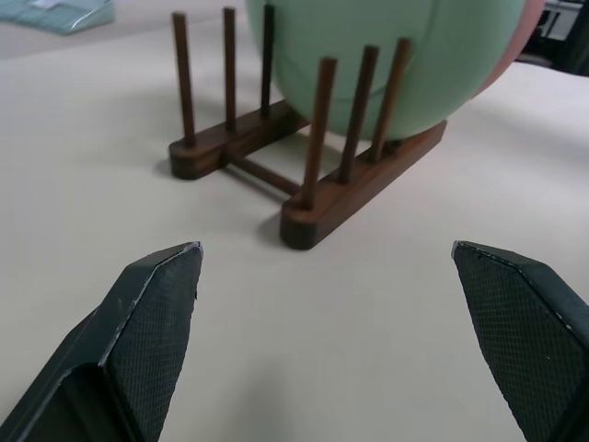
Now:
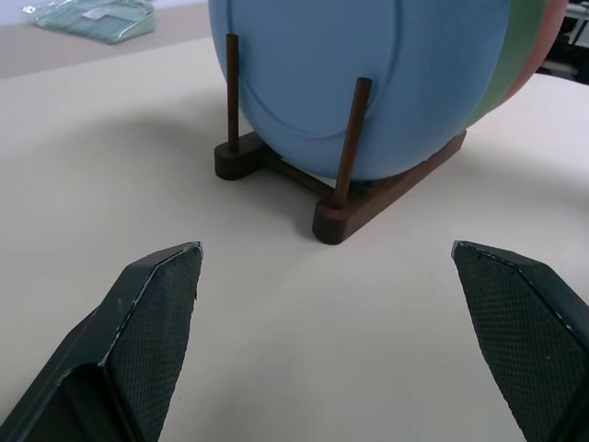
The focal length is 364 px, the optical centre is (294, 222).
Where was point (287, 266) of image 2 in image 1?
[249, 278]
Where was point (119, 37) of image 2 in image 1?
[72, 27]
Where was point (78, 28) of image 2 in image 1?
[27, 17]
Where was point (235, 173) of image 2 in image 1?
[193, 172]
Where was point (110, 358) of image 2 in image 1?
on the gripper
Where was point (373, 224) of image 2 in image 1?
[347, 225]
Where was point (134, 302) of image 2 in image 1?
on the gripper
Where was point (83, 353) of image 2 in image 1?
on the gripper
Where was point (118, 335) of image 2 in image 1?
on the gripper
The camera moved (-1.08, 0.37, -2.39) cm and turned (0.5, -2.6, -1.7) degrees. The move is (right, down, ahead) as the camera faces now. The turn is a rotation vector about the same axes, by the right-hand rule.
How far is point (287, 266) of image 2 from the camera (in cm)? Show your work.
In image 1: (249, 278)
Lens distortion: small
Corrected for the turn = (249, 278) rotated by (-0.5, 2.6, 1.7) degrees = (264, 280)
Shift in x = 264 − 287 = -23 px
Pixels from centre = 264 − 294 = -30 px
Depth = (focal length × move right − pixels from centre × move ahead) ÷ shift = (364 × (-1.08) − (-30) × (-2.39)) ÷ (-23) = (-393.12 − 71.7) ÷ (-23) = -464.82 ÷ (-23) = 20.2 cm
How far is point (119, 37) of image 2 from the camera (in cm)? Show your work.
In image 1: (72, 27)
Lens distortion: small
Corrected for the turn = (72, 27) rotated by (-0.5, 2.6, 1.7) degrees = (101, 30)
Shift in x = 101 − 119 = -18 px
Pixels from centre = 101 − 294 = -193 px
Depth = (focal length × move right − pixels from centre × move ahead) ÷ shift = (364 × (-1.08) − (-193) × (-2.39)) ÷ (-18) = (-393.12 − 461.27) ÷ (-18) = -854.39 ÷ (-18) = 47.5 cm
